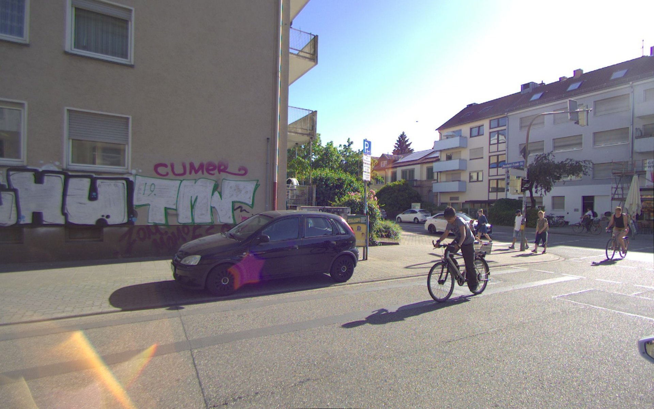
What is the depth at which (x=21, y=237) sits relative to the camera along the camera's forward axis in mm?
7839

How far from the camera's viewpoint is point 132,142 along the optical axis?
351 inches

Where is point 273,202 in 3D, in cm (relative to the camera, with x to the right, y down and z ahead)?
(-183, -13, 1085)

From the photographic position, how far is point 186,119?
9.60 m

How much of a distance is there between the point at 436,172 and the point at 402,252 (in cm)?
3894

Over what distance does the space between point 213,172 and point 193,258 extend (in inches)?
188

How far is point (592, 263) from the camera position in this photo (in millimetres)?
9832

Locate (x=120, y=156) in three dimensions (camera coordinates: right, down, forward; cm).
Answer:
(-572, -133, 917)

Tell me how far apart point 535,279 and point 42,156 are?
11.7m

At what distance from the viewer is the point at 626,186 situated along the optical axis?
25.4 m

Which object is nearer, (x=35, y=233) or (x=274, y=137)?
(x=35, y=233)

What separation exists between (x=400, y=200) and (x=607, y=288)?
3768 cm

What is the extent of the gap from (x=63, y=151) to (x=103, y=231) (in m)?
2.07

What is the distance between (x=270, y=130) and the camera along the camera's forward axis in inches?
427

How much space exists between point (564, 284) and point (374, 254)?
4830mm

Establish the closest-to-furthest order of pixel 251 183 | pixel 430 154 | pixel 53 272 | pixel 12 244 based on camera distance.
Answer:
1. pixel 53 272
2. pixel 12 244
3. pixel 251 183
4. pixel 430 154

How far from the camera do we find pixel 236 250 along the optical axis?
19.3ft

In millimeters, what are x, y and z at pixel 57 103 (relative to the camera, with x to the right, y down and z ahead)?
(-6598, -2414, 8134)

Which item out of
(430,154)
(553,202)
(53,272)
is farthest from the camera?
(430,154)

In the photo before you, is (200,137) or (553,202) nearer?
(200,137)

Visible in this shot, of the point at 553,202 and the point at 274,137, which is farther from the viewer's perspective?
the point at 553,202

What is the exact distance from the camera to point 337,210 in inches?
462

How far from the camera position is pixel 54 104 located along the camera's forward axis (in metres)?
8.09
